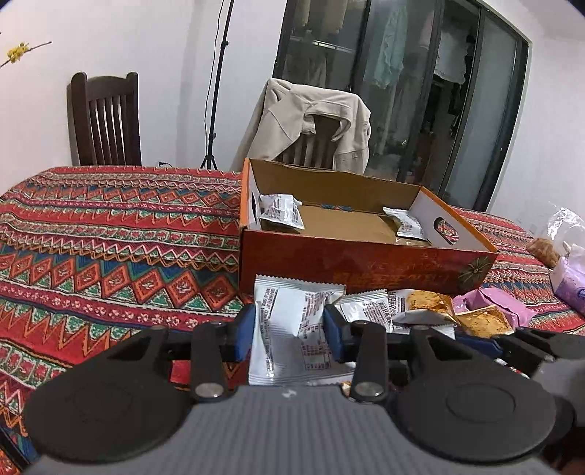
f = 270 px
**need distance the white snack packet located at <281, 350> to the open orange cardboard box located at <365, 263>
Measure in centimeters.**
14.5 cm

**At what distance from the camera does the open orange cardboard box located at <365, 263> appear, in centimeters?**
25.5 cm

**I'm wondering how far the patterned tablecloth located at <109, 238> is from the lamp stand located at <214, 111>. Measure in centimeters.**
136.1 cm

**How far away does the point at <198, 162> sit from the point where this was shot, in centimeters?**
172.1 cm

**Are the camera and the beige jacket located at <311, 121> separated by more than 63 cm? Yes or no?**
yes

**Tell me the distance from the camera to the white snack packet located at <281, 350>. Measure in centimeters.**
13.8 cm

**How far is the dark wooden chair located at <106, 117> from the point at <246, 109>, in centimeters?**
107.2 cm

